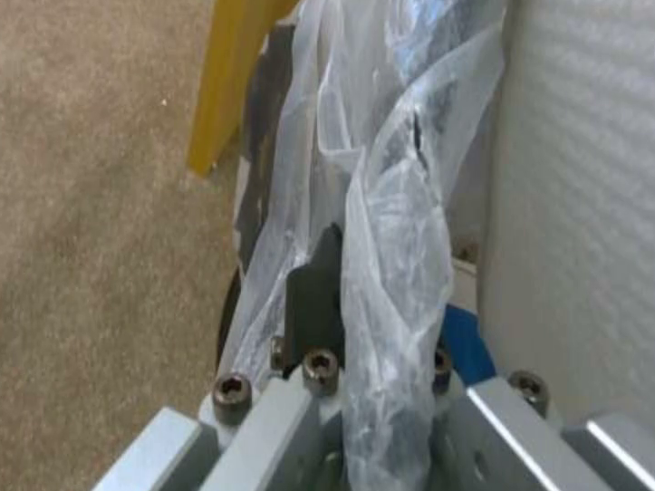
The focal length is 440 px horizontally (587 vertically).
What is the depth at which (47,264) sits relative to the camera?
373mm

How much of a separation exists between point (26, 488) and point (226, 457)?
0.316m

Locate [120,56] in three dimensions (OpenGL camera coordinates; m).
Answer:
(-0.236, 0.161, -0.494)

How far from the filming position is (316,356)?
101 millimetres

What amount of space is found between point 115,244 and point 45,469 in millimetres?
159

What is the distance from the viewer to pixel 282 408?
84 mm

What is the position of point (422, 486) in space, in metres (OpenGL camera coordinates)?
(0.020, -0.038, -0.092)

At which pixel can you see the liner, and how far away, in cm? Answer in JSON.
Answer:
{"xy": [389, 205], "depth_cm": 10.4}

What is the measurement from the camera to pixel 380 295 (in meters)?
0.098

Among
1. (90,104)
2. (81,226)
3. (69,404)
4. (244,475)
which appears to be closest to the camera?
(244,475)

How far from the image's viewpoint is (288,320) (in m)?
0.117

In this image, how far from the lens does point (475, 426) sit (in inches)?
3.38

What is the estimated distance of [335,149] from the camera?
0.469ft

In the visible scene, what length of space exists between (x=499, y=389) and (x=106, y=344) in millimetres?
357

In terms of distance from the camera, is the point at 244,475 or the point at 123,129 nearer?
the point at 244,475

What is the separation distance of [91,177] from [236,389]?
394 millimetres

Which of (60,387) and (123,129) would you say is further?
(123,129)

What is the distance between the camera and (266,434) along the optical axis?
0.256 ft
